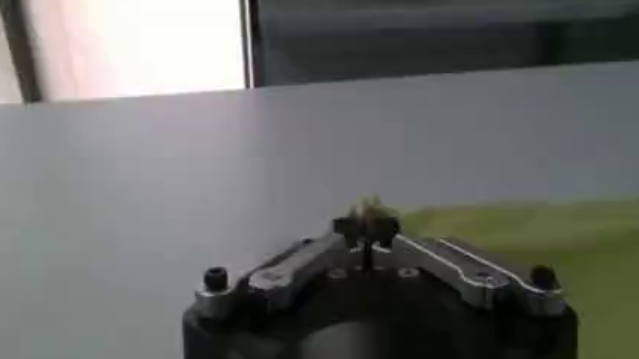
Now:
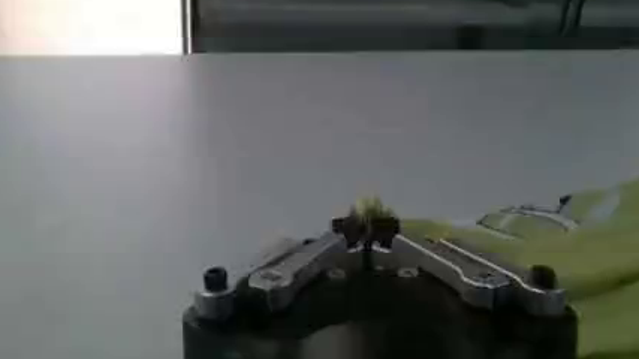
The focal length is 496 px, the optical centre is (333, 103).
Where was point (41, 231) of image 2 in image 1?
out of view
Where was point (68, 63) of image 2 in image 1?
[115, 107]
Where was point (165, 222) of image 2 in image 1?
out of view
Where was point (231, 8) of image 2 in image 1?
[293, 16]
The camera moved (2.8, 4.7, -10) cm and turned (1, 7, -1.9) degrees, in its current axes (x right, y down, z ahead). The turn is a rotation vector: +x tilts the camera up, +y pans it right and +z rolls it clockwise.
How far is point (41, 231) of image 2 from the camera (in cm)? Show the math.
Match in image 1: out of view, so can't triangulate
Estimated depth: about 28.4 cm
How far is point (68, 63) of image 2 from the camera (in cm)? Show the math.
Match in image 1: (115, 107)
Lens distortion: small
With the camera's turn undone = (115, 107) rotated by (-1, -7, 1.9) degrees = (38, 107)
Parallax in y = 107 - 63 = 44 px
Pixels from centre = 107 - 103 = 4 px
Depth = (focal length * move down - pixels from centre * move ahead) / parallax = (496 * 4.7 - 4 * (-10)) / 44 = (2331.2 - (-40)) / 44 = 2371.2 / 44 = 53.9 cm
